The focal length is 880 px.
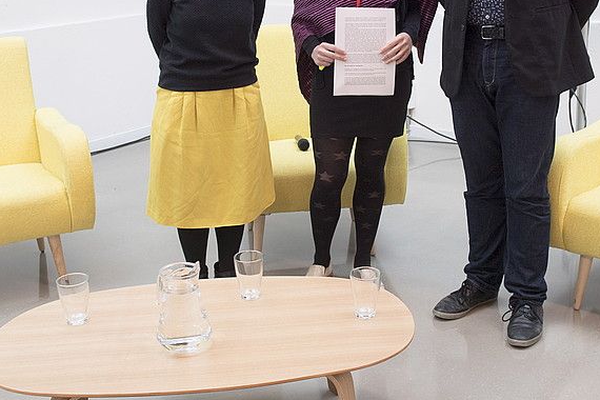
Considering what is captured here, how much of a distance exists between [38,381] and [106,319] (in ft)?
1.07

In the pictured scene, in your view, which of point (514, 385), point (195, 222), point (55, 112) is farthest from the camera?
point (55, 112)

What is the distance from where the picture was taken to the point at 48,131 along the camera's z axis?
11.7 ft

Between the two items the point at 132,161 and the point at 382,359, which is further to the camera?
the point at 132,161

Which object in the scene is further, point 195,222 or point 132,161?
point 132,161

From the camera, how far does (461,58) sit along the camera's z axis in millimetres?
2783

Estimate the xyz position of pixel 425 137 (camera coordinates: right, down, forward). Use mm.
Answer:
(802, -398, 5535)

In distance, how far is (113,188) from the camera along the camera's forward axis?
473 centimetres

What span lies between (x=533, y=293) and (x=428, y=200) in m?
1.47

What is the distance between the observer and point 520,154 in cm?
281

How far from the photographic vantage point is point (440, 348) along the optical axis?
9.50ft

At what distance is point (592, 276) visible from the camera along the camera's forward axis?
3415 millimetres

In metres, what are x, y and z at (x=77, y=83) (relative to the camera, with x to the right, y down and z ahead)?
(-1.32, -0.70, 5.27)

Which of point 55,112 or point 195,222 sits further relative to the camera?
point 55,112

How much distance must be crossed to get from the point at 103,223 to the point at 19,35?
142 centimetres

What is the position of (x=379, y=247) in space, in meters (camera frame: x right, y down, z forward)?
(0.34, 0.20, 3.78)

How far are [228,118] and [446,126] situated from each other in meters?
2.68

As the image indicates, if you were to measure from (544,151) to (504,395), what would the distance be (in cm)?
78

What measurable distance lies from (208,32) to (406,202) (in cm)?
172

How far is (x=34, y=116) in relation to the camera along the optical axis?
12.5ft

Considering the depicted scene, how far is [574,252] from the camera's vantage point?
308 centimetres

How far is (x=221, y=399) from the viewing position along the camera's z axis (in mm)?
2698

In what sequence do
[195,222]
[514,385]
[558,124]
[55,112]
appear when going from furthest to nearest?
[558,124]
[55,112]
[195,222]
[514,385]
